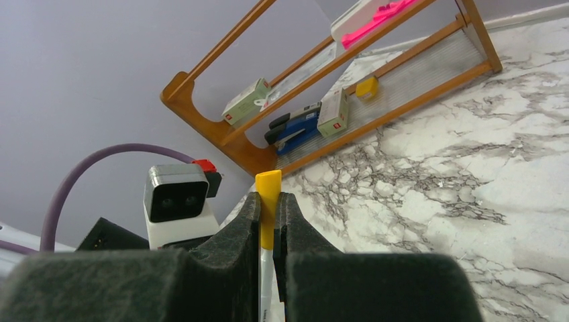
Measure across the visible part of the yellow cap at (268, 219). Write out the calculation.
Real span ≈ 3.4 cm
Opposite edges: (268, 172), (268, 249)
Apparent span = 249 − 172 = 77 px
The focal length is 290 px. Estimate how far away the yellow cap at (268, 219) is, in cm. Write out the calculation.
Depth = focal length × real span ÷ apparent span = 290 × 3.4 ÷ 77 = 12.8 cm
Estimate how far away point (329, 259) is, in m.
0.034
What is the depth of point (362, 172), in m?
0.494
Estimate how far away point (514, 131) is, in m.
0.350
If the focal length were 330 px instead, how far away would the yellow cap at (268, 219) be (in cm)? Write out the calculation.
Depth = focal length × real span ÷ apparent span = 330 × 3.4 ÷ 77 = 14.6 cm
